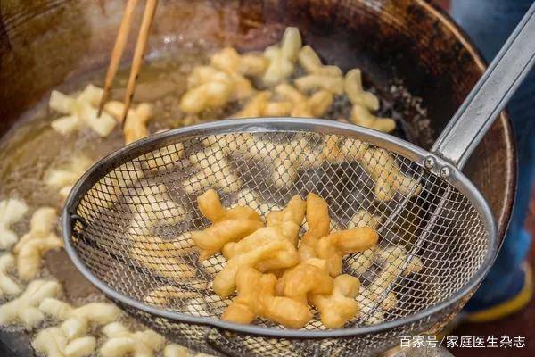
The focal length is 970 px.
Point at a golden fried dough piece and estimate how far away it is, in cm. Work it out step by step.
Pixel: (264, 302)
Opposite edges: (238, 292), (309, 319)
Size in the image = sqrt((309 - 238)^2 + (319 - 292)^2) = 76 px
True size ≈ 4.7 cm
Depth = focal length * true size / size in the image = 970 * 4.7 / 76 = 60.0 cm
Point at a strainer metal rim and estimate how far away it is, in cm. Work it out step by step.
Pixel: (279, 125)
Opposite edges: (65, 211), (493, 221)
Size in the image = sqrt((493 - 65)^2 + (221 - 211)^2) = 428 px
True size ≈ 28.3 cm
Depth = focal length * true size / size in the image = 970 * 28.3 / 428 = 64.1 cm
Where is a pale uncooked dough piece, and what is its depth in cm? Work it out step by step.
Pixel: (79, 315)
Opposite edges: (39, 309), (118, 317)
Size in the image = sqrt((118 - 39)^2 + (317 - 309)^2) = 79 px
True size ≈ 5.7 cm
Depth = focal length * true size / size in the image = 970 * 5.7 / 79 = 70.0 cm
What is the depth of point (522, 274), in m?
0.909
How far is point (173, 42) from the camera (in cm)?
91.4
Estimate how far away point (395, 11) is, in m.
0.826
